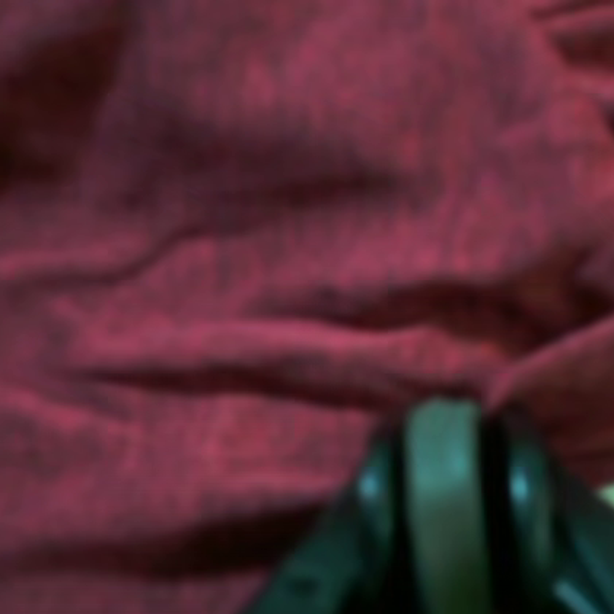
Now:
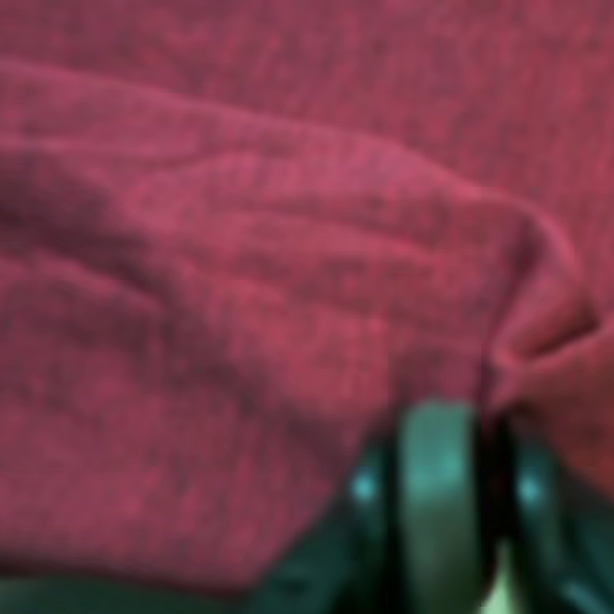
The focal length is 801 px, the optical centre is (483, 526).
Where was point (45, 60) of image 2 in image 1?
out of view
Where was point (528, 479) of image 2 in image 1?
on the gripper
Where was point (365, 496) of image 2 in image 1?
on the gripper
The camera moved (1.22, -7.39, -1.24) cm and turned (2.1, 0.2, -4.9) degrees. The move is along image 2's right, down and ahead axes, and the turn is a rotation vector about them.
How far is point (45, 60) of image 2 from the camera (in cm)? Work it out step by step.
Same point in image 1: out of view, so can't triangulate
Depth ~ 16.2 cm
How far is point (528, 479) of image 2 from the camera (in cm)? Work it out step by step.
Same point in image 1: it moves with the camera, so can't triangulate
Depth ~ 10.0 cm
